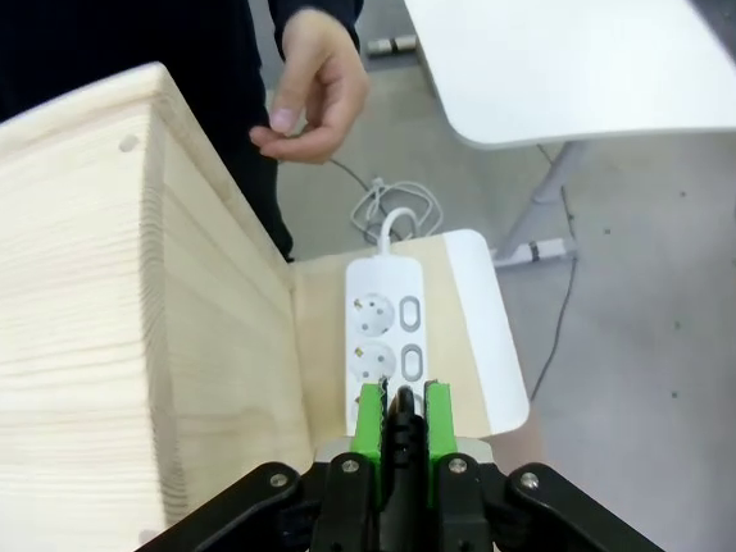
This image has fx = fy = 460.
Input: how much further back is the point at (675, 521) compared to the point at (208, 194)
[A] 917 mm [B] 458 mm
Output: [A]
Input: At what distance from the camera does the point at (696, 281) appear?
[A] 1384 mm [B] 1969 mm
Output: [A]
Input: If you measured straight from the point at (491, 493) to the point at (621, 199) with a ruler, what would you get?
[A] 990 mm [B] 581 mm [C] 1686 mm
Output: [C]
